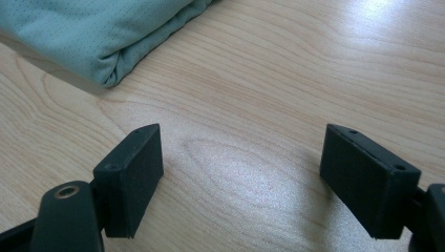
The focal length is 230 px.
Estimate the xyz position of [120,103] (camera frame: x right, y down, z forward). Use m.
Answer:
(-0.056, -0.012, 0.126)

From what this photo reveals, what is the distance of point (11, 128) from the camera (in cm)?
11.7

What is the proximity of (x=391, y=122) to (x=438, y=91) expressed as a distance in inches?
1.59

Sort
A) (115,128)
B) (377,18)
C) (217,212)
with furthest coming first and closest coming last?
(377,18) → (115,128) → (217,212)

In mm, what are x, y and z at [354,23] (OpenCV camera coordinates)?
(94, -73, 161)

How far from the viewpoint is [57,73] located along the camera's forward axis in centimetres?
13.7

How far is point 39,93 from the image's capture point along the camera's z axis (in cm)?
12.9

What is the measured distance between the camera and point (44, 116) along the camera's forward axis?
12.1 cm

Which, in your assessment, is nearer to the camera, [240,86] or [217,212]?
[217,212]

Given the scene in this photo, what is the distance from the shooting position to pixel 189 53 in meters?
0.146

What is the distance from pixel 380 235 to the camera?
65 mm

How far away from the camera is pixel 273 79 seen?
13.4 cm

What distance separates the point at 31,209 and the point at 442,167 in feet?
0.605

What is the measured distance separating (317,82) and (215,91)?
6.0 cm

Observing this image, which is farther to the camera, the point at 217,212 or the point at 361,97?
the point at 361,97

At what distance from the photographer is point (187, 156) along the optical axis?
109 millimetres

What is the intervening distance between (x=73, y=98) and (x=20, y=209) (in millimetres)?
59
